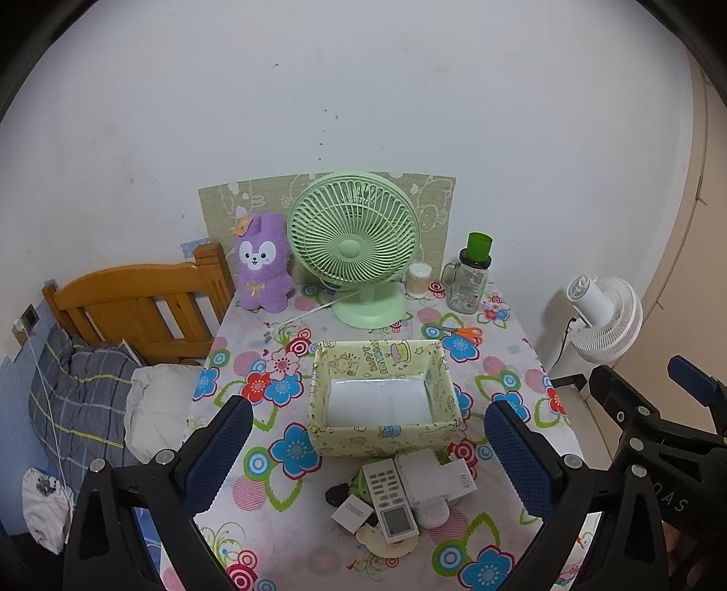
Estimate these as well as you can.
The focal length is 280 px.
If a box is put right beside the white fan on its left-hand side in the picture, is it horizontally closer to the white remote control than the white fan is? yes
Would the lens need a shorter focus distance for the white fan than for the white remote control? no
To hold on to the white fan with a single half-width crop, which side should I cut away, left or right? left
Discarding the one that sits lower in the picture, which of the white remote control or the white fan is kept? the white fan
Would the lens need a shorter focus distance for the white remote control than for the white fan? yes
